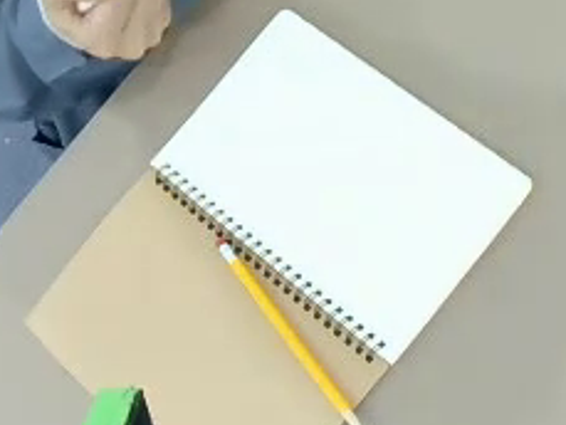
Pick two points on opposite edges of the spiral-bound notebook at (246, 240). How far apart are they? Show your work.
True span ≈ 20.4 cm
Edge pixels: (154, 162), (390, 362)
Apparent span = √((390 − 154)² + (362 − 162)²) = 309 px
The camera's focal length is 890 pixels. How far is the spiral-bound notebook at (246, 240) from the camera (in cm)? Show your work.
Distance = focal length × true span ÷ apparent span = 890 × 20.4 ÷ 309 = 58.8 cm
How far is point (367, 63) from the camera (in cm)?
58.7
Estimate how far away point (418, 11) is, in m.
0.593
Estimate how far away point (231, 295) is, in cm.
55.6
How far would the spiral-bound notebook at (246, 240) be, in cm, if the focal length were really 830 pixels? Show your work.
Distance = focal length × true span ÷ apparent span = 830 × 20.4 ÷ 309 = 54.8 cm
